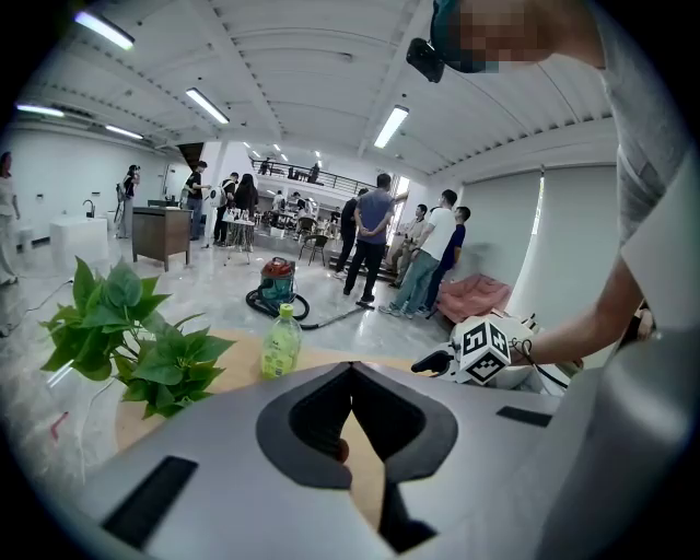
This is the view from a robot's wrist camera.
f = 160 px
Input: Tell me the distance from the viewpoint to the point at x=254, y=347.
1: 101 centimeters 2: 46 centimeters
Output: 2
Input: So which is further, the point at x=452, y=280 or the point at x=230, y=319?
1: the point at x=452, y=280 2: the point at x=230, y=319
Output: 1
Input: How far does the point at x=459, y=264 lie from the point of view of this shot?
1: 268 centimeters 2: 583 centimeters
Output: 1
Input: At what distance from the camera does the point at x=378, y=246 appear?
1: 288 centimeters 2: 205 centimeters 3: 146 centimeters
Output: 2
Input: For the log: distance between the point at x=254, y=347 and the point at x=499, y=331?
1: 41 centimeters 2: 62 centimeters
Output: 2
